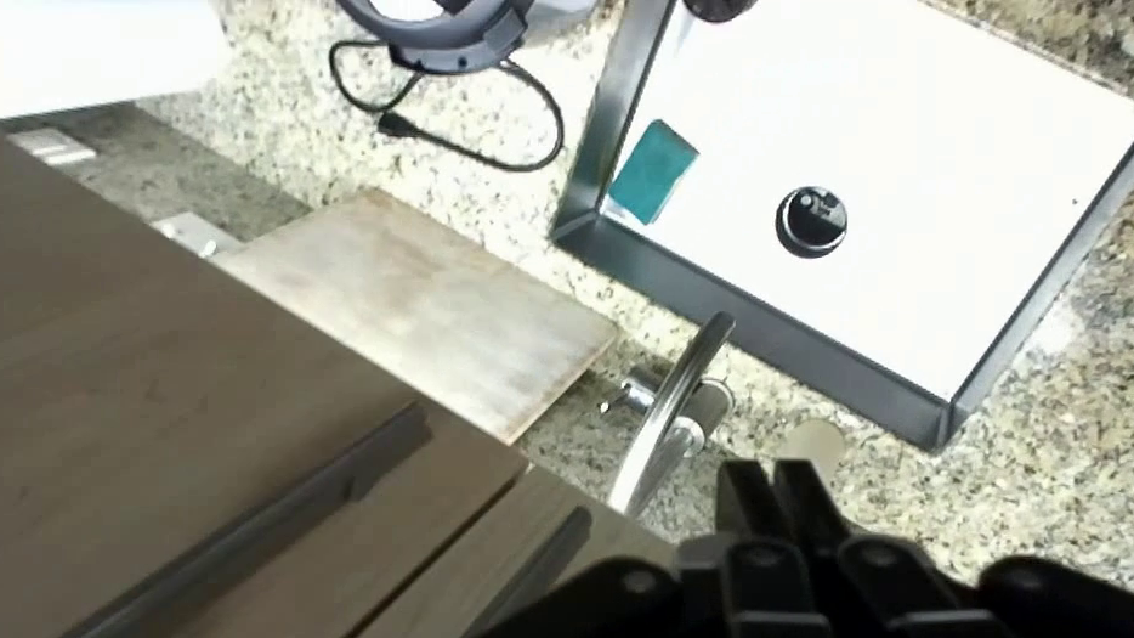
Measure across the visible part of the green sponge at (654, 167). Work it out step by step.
True size ≈ 11.1 cm
Edges: (626, 210), (677, 134)
Size in the image = √((677 - 626)² + (210 - 134)²) = 92 px
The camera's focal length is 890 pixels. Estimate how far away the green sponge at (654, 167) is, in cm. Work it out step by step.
Depth = focal length · true size / size in the image = 890 · 11.1 / 92 = 107.4 cm
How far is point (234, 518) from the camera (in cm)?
36.6
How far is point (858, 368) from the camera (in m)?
1.088
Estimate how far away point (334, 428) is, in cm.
42.7
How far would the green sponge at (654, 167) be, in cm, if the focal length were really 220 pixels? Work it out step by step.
Depth = focal length · true size / size in the image = 220 · 11.1 / 92 = 26.5 cm
